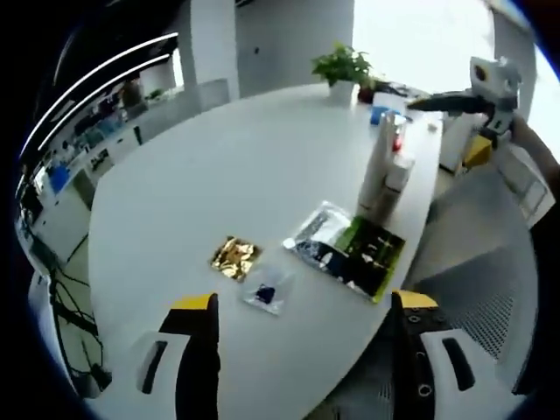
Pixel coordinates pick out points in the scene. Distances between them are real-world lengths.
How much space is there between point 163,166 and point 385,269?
0.648 meters

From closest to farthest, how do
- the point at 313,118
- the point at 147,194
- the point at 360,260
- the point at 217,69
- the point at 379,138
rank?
the point at 379,138, the point at 360,260, the point at 147,194, the point at 313,118, the point at 217,69

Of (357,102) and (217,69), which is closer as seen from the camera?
(357,102)

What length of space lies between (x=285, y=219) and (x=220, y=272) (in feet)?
0.445

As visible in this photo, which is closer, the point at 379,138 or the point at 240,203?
the point at 379,138

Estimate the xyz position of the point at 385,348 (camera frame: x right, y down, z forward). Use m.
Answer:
(0.110, 0.167, 0.170)

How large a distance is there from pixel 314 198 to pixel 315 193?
0.038ft

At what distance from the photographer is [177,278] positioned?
0.231 meters

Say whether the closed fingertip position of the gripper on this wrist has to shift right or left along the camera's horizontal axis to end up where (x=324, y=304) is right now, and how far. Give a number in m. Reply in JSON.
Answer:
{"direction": "right", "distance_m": 0.035}

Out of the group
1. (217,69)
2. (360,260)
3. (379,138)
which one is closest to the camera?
(379,138)

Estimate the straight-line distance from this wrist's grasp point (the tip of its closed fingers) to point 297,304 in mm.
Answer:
108

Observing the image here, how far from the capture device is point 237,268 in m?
0.248

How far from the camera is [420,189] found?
35.7cm

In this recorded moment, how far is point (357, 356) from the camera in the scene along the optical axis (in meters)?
0.163

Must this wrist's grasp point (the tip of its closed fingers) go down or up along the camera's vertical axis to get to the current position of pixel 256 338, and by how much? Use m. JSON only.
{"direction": "down", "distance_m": 0.096}

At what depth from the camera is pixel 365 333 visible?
18.2 centimetres

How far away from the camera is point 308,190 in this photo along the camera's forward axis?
35.6cm

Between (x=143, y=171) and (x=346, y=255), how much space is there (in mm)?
679

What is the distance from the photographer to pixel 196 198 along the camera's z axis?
1.156 ft

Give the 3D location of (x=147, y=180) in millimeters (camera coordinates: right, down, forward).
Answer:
(-461, -107, 421)

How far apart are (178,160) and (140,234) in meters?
0.290

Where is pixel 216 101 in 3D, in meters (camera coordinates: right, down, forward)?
(-0.845, -1.186, 1.518)

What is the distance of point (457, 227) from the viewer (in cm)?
24.8

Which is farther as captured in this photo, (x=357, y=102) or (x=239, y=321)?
(x=357, y=102)

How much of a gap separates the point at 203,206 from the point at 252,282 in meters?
0.196

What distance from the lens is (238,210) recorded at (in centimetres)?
32.5

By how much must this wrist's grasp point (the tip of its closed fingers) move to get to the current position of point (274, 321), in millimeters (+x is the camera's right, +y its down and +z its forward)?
(-26, 78, 74)
